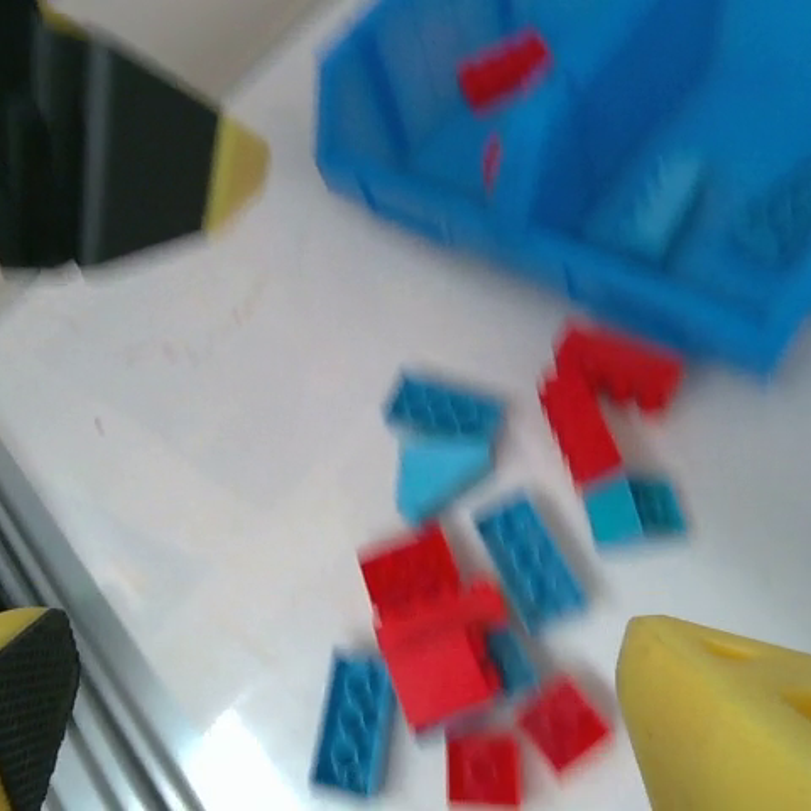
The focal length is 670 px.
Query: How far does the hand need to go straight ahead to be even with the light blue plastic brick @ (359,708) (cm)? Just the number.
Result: 15.3
